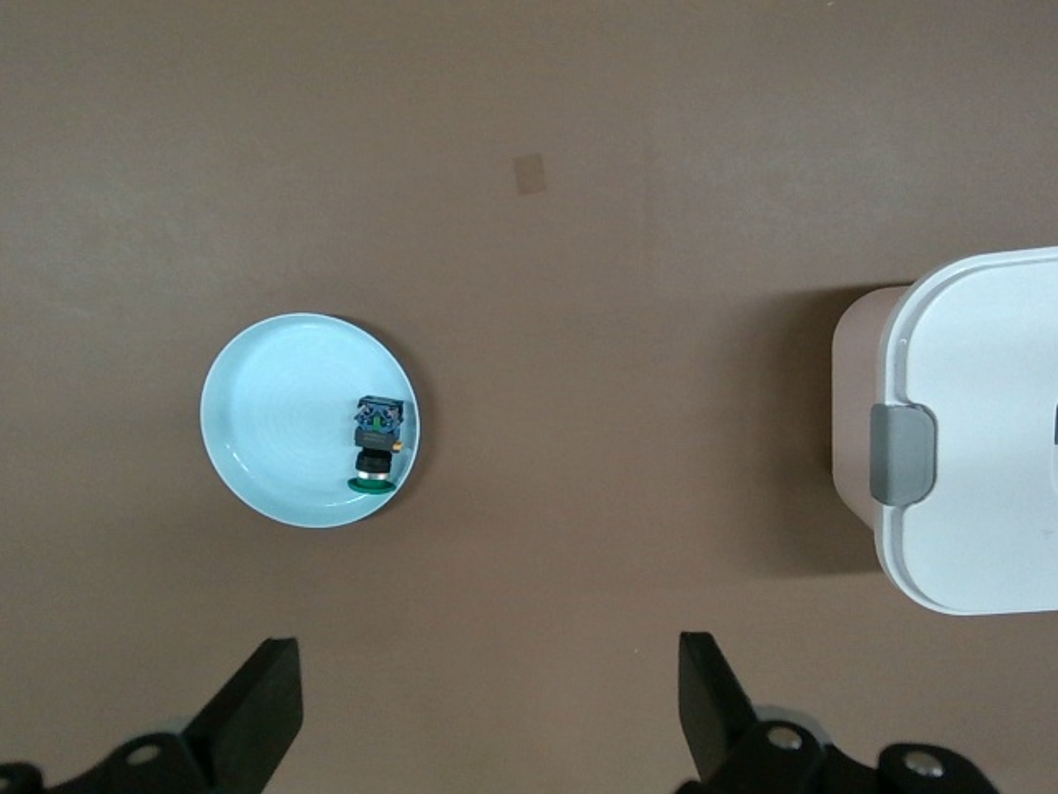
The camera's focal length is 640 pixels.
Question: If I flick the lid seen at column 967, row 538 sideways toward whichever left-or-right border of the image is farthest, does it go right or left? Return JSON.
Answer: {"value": "left"}

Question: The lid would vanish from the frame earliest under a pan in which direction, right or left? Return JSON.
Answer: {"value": "left"}

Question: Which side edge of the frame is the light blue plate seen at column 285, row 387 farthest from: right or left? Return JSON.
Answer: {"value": "right"}

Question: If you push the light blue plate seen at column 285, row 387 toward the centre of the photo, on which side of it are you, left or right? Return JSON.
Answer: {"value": "left"}

